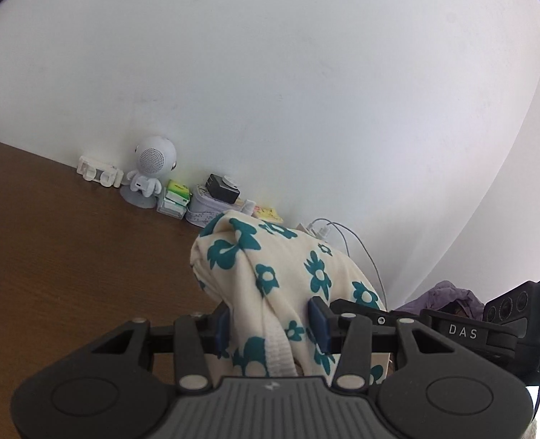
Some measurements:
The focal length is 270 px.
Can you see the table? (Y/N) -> Y
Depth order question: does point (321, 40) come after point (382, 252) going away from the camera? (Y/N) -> N
